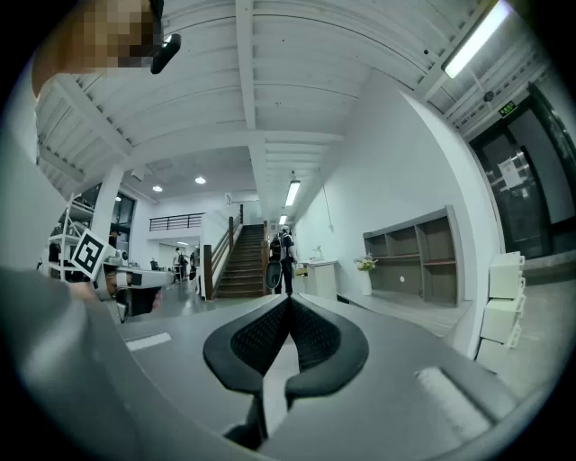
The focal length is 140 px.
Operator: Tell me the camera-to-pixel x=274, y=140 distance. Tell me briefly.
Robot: 180 centimeters or so.
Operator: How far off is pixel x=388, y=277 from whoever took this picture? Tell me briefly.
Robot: 110 centimeters from the camera.
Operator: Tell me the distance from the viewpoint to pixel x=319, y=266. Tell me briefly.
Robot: 182 centimeters, roughly.
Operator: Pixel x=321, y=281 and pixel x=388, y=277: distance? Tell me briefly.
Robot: About 89 centimeters, straight-line.
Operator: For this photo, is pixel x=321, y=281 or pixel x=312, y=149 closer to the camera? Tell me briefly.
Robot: Pretty sure it's pixel x=321, y=281.
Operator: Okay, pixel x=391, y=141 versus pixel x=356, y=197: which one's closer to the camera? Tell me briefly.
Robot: That would be pixel x=391, y=141.
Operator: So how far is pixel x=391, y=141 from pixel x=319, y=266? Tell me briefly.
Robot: Around 165 centimeters, point to point.
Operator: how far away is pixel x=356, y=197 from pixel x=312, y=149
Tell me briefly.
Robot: Roughly 117 centimeters in a straight line.
